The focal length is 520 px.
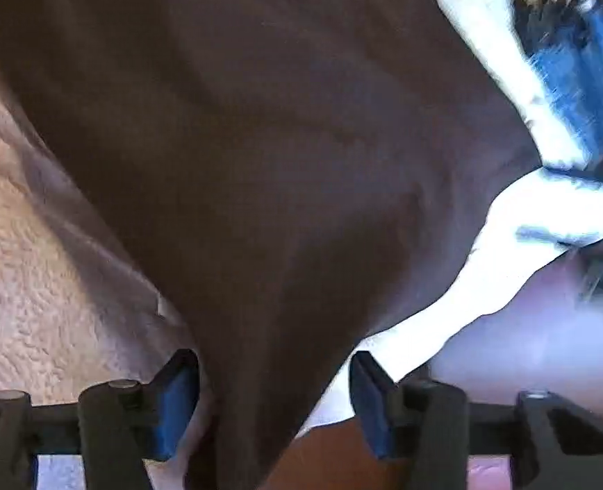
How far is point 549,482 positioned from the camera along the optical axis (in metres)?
0.060

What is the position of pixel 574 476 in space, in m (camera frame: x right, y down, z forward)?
(0.039, 0.033, 0.061)

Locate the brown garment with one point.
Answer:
(219,71)

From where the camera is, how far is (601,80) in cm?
72.3

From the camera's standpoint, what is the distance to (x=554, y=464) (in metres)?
0.065

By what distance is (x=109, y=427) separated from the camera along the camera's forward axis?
81 millimetres

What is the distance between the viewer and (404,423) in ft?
0.318

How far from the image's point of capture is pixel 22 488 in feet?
0.186

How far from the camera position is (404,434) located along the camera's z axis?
95 mm

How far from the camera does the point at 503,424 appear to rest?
9.0cm
